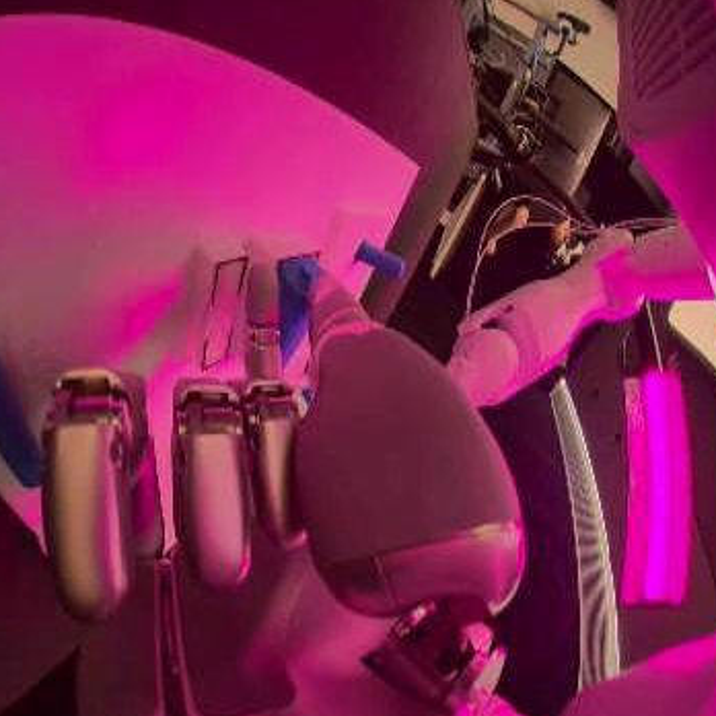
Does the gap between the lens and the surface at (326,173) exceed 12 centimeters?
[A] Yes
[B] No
A
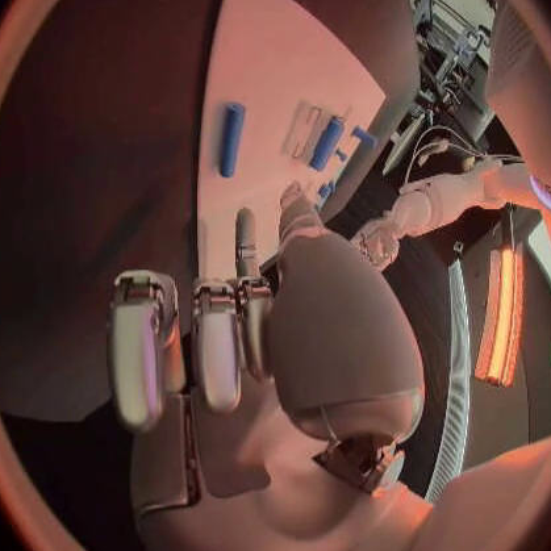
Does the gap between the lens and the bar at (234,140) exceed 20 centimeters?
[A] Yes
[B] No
B
